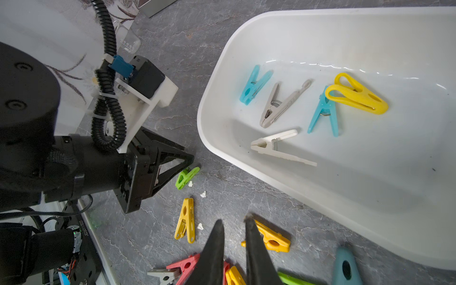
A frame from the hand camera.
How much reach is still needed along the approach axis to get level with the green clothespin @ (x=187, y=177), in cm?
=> Approx. 13.4cm
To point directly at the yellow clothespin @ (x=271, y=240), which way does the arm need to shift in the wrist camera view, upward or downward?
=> Down
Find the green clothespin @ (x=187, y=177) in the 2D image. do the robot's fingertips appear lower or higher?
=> Lower
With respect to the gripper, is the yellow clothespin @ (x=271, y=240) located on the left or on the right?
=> Right
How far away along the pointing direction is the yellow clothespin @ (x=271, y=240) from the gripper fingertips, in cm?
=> Approx. 5.0cm
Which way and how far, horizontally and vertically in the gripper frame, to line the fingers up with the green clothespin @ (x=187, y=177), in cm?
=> 6.9cm left, then 7.4cm down
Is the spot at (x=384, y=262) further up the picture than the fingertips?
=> No
